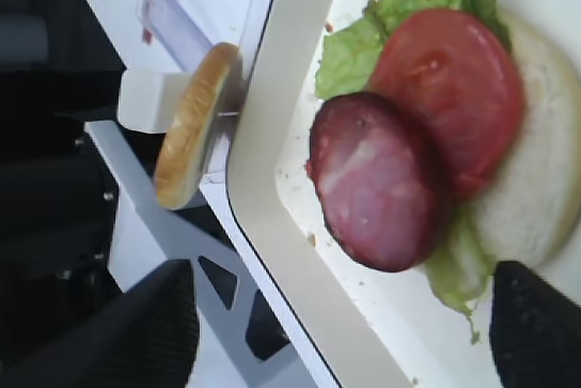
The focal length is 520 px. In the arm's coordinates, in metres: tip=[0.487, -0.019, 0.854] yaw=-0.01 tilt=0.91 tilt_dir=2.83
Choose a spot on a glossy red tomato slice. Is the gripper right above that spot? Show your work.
Glossy red tomato slice: pixel (460, 94)
Going straight down, the gripper lands at: (506, 247)
Offset right in the picture ≈ -0.007 m
Offset up in the picture ≈ 0.047 m
Picture right, in the arm's axes = (cos(yaw), sin(yaw)) = (cos(-0.01), sin(-0.01)) = (1.000, -0.010)
Picture up, in the arm's axes = (-sin(yaw), cos(yaw)) = (0.010, 1.000)
Move = offset right × picture right + offset up × picture up = -0.007 × (1.000, -0.010) + 0.047 × (0.010, 1.000) = (-0.007, 0.047) m
Target = tip + move = (0.487, -0.019) + (-0.007, 0.047) = (0.480, 0.028) m
Length of the move = √((-0.007)² + 0.047²) = 0.048 m
Lined up (within 0.02 m)? 0.048 ≥ 0.02, so no
